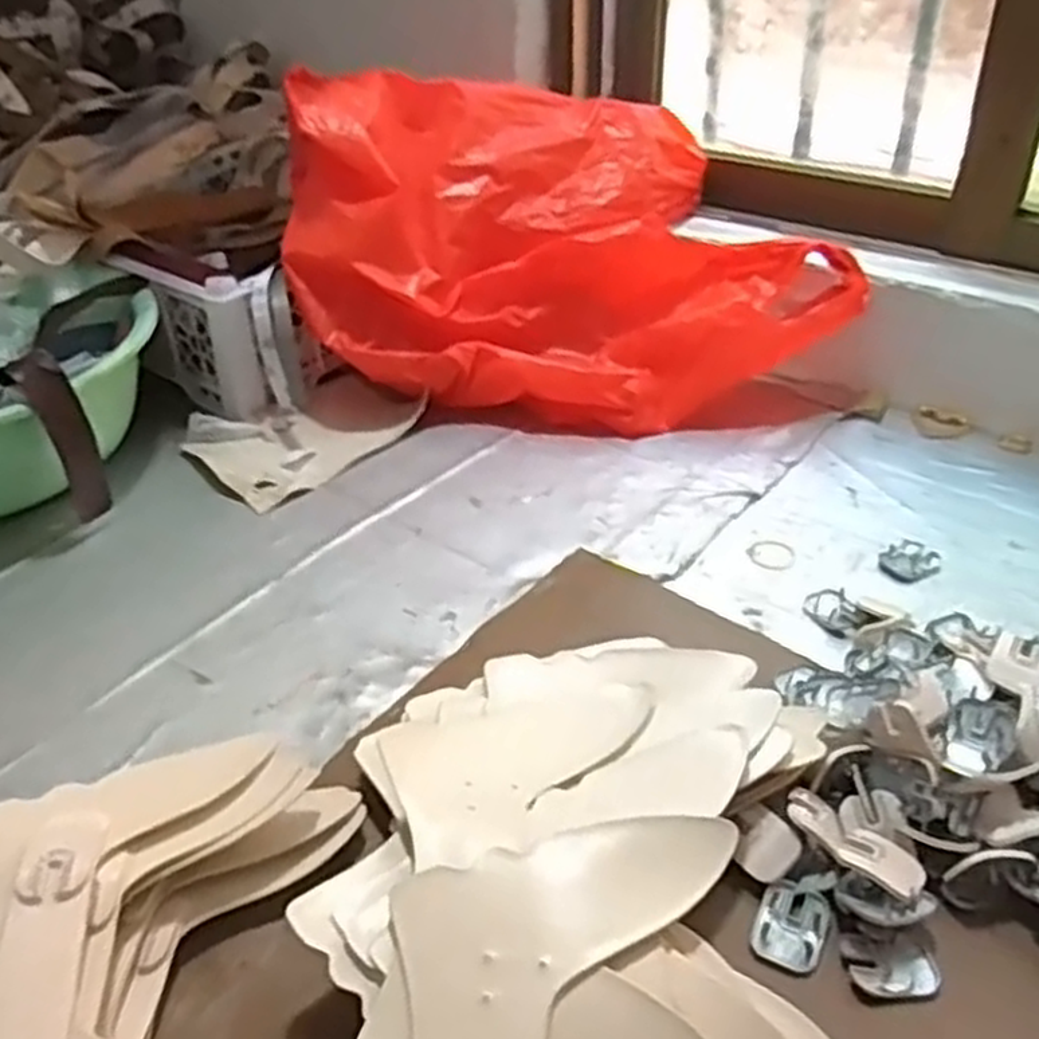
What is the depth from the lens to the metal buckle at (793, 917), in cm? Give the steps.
Edge pixels: (805, 876), (805, 975)
Actual size across the view: about 4.7 cm
Apparent size = 975 - 876 = 99 px
Focal length: about 980 px
Depth = focal length * actual size / apparent size = 980 * 4.7 / 99 = 46.5 cm
